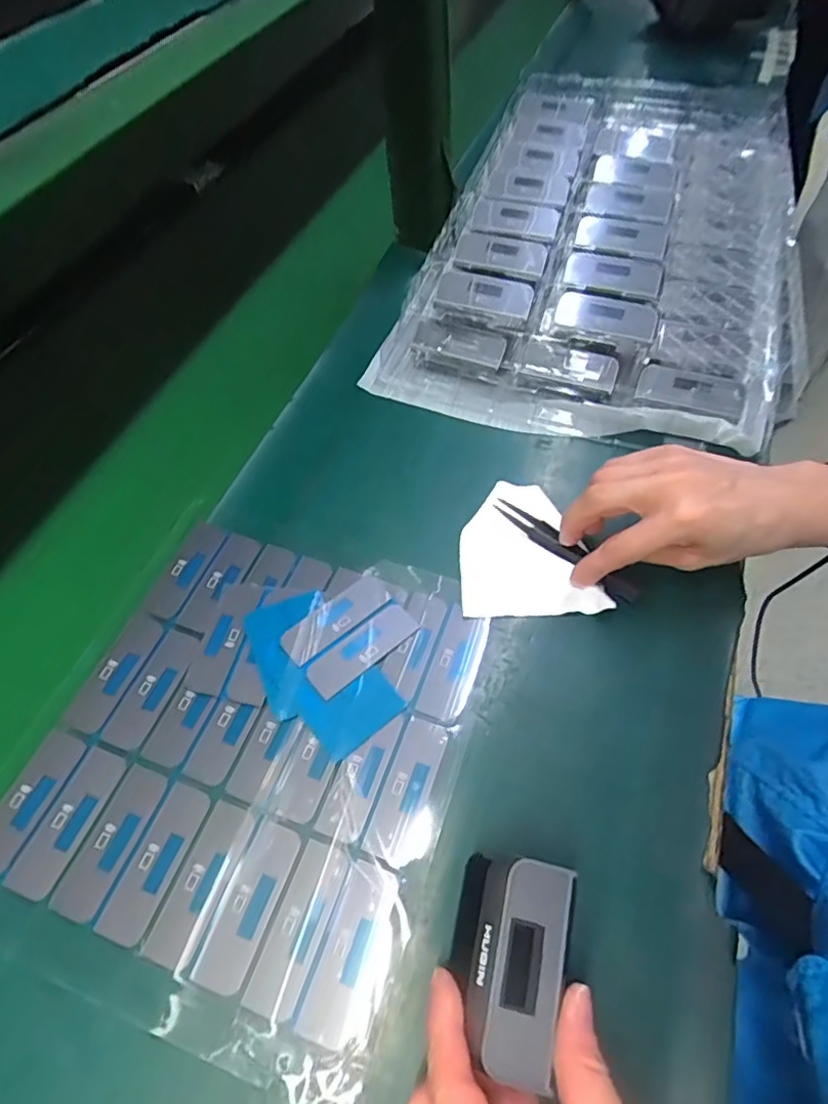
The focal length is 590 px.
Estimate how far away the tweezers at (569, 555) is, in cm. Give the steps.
Edges: (499, 498), (634, 600)
Real span parallel to the image plane ~ 10.8 cm
Span in pixels = sqrt((634 - 499)**2 + (600 - 498)**2) = 169 px
Distance = focal length * real span / span in pixels = 590 * 10.8 / 169 = 37.7 cm
